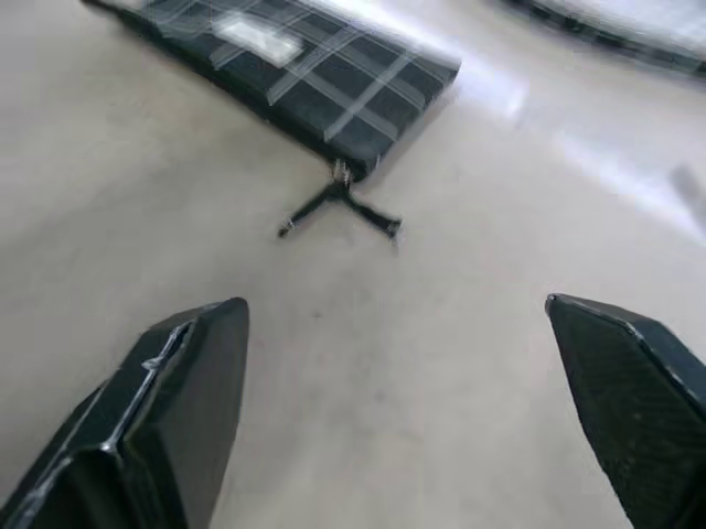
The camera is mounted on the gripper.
> Let me know the depth of pixel column 397, row 428. Reply in plain English.
Its depth is about 144 mm.
> Is the separation between pixel column 387, row 223 and the camera under 100 mm? Yes or no?
No
> Now determine: pixel column 592, row 433 or pixel column 296, row 36, which is farther from the camera? Reply in plain English.
Probably pixel column 296, row 36.
> How far back from the lens is pixel column 104, row 406? Reply in plain English.
Roughly 58 mm.
> distance camera pixel column 670, row 463
Reply in plain English.
The camera is 61 mm from pixel column 670, row 463.
> Let me know the depth of pixel column 355, row 291. Reply in plain English.
That's 178 mm.
> Based on this photo, what's the distance between pixel column 296, row 36 and pixel column 397, row 428? Reply in plain English.
About 219 mm.
